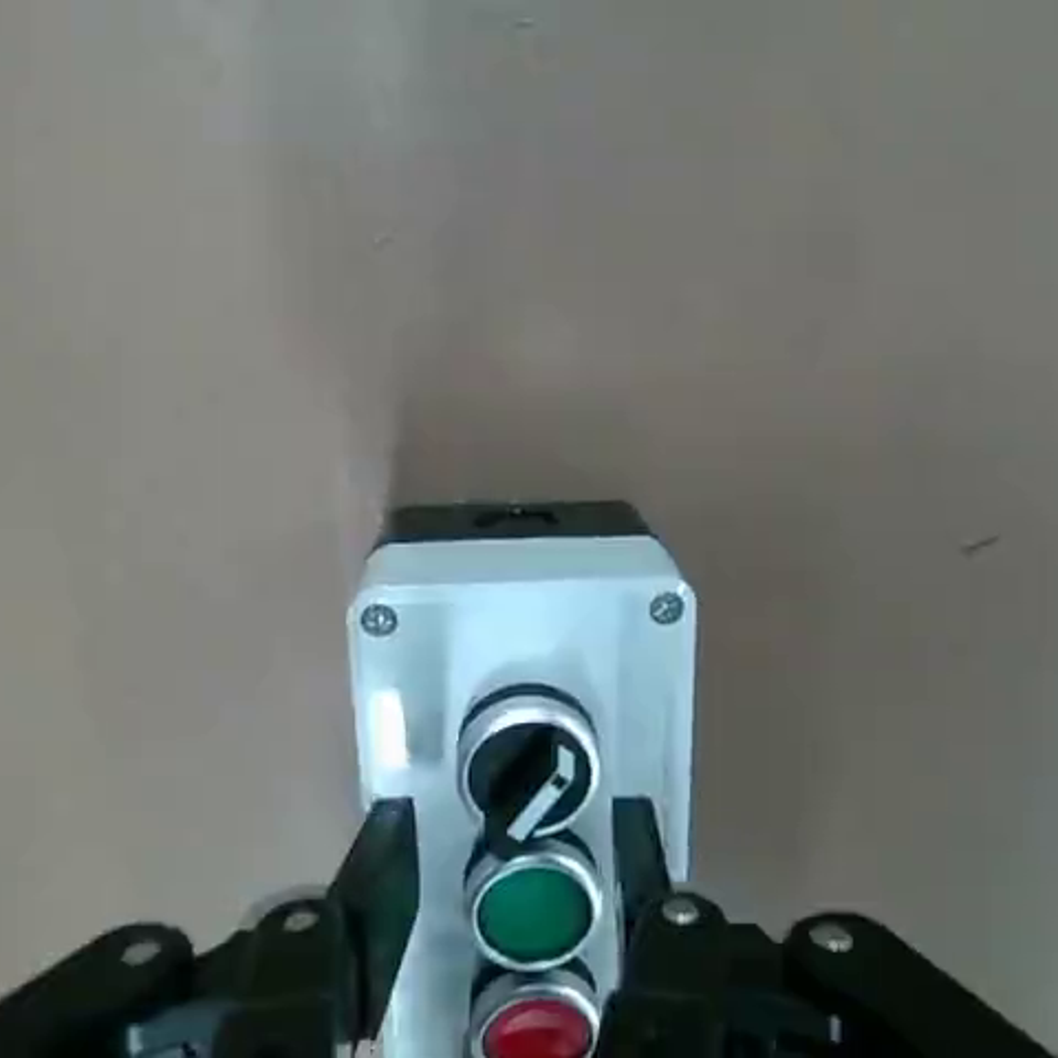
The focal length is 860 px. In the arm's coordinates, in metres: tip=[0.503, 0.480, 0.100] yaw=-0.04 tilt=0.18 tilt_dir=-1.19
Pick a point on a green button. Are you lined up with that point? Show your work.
Green button: pixel (530, 911)
Where the gripper would land: (520, 831)
Error right in the image ≈ 0.002 m
Error up in the image ≈ -0.027 m
Image right, in the arm's axes = (cos(yaw), sin(yaw)) = (cos(-0.04), sin(-0.04)) = (0.999, -0.040)
Image up, in the arm's axes = (-sin(yaw), cos(yaw)) = (0.040, 0.999)
Move = error right × image right + error up × image up = 0.002 × (0.999, -0.040) + (-0.027) × (0.040, 0.999) = (0.001, -0.027) m
New position = tip + move = (0.503, 0.480) + (0.001, -0.027) = (0.504, 0.453) m
Distance to move = √(0.001² + (-0.027)²) = 0.027 m
Lined up (within 0.02 m)? 0.027 ≥ 0.02, so no
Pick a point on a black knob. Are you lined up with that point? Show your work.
Black knob: pixel (525, 772)
Where the gripper would land: (520, 831)
Error right in the image ≈ 0.002 m
Error up in the image ≈ 0.007 m
Image right, in the arm's axes = (cos(yaw), sin(yaw)) = (cos(-0.04), sin(-0.04)) = (0.999, -0.040)
Image up, in the arm's axes = (-sin(yaw), cos(yaw)) = (0.040, 0.999)
Move = error right × image right + error up × image up = 0.002 × (0.999, -0.040) + 0.007 × (0.040, 0.999) = (0.002, 0.007) m
New position = tip + move = (0.503, 0.480) + (0.002, 0.007) = (0.505, 0.487) m
Distance to move = √(0.002² + 0.007²) = 0.007 m
Lined up (within 0.02 m)? 0.007 < 0.02, so yes
